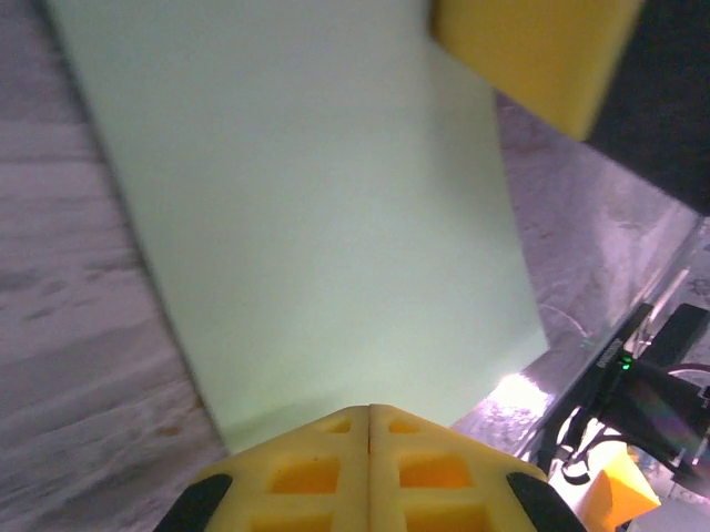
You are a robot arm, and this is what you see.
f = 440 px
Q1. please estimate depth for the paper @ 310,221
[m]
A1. 0.090 m

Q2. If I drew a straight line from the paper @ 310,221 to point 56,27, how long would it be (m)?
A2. 0.050 m

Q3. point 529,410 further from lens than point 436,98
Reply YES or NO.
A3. YES

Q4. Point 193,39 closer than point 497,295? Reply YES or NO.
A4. YES

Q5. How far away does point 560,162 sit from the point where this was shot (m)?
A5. 0.168 m

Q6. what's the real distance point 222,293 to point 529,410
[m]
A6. 0.233 m

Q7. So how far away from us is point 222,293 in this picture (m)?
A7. 0.081 m

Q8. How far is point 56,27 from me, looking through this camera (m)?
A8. 0.052 m

